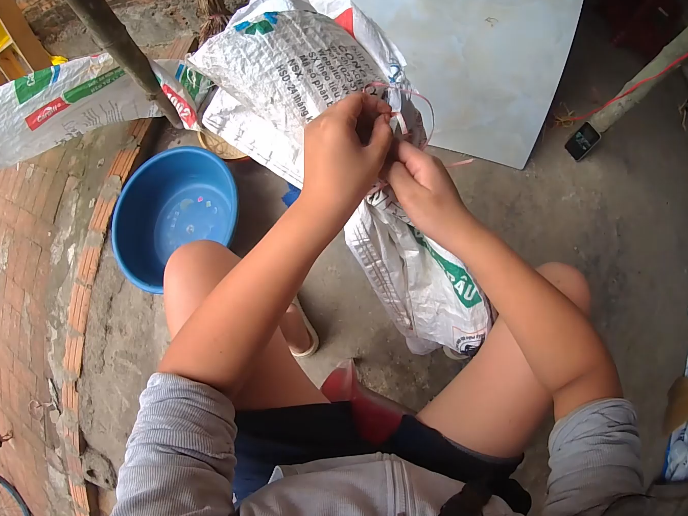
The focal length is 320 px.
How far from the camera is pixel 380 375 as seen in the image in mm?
805

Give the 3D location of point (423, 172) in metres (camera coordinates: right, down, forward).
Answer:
(0.074, -0.079, 0.278)

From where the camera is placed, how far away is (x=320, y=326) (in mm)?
812

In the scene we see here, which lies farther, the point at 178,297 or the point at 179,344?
the point at 178,297

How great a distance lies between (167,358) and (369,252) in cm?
28.3

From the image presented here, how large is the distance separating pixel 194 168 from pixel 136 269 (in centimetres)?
36.7

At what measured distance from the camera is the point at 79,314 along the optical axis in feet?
2.401

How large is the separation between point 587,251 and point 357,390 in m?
0.853

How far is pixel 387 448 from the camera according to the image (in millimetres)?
416

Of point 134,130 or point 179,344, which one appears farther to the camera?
point 134,130

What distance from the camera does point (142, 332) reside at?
2.607ft

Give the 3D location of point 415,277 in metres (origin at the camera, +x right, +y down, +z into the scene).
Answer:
(0.103, 0.028, 0.447)

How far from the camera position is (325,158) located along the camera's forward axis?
0.249 m

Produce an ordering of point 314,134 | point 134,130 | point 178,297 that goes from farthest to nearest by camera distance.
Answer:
point 134,130
point 178,297
point 314,134

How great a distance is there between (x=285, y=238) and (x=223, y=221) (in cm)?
67.9

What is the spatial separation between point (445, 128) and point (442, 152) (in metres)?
0.080

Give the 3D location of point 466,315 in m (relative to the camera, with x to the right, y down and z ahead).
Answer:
(0.163, 0.077, 0.392)

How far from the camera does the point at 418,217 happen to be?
0.282 metres

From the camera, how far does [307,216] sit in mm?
262

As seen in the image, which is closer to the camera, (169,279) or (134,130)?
(169,279)

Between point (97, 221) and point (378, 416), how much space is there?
98.6 cm

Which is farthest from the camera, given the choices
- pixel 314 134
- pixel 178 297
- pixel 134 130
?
pixel 134 130

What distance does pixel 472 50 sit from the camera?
62.2 centimetres
